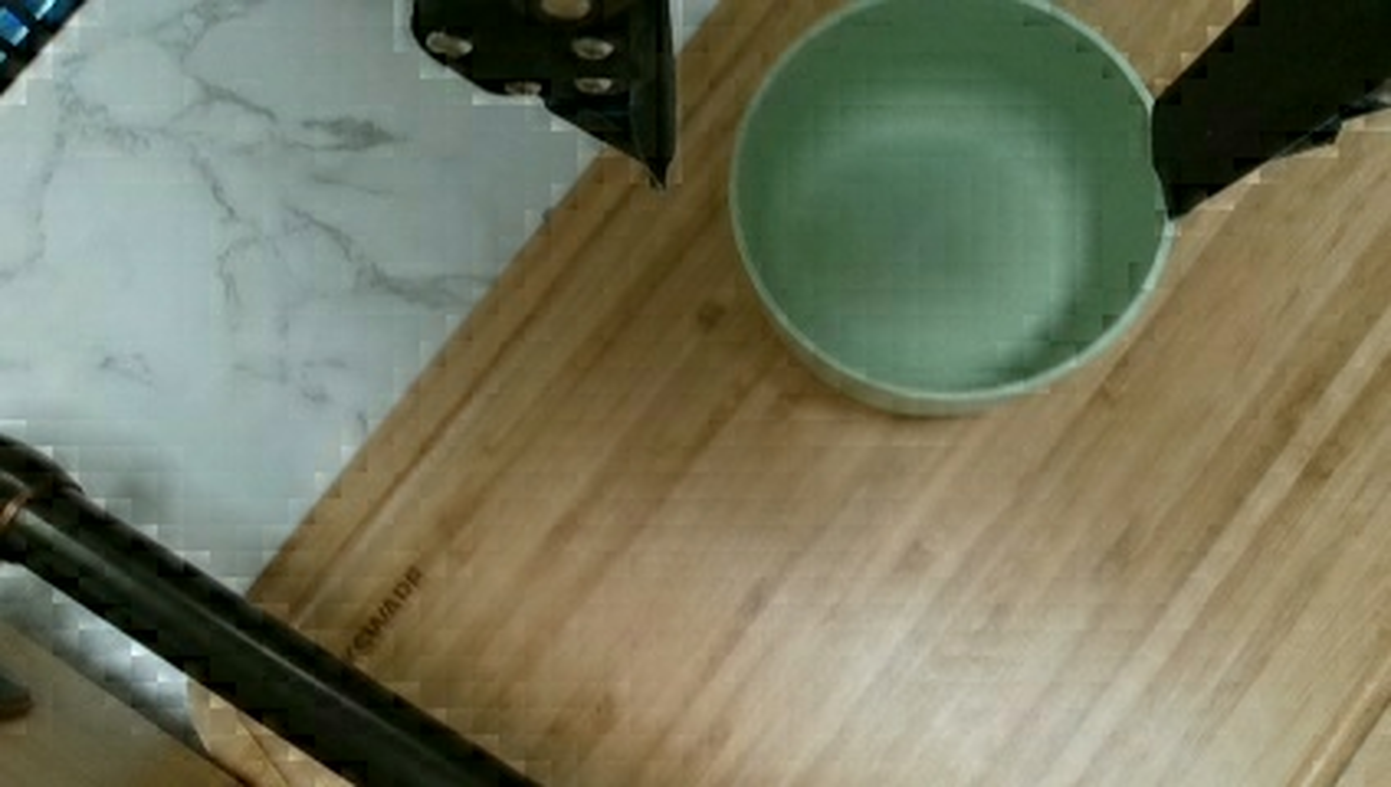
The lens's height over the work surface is 32.3 centimeters.
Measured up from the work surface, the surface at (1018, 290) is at 1.9 centimeters.
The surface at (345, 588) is 1.8 centimeters above the work surface.
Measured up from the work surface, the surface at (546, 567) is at 1.6 centimeters.
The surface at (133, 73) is 0.0 centimeters above the work surface.
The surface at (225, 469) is 0.0 centimeters above the work surface.
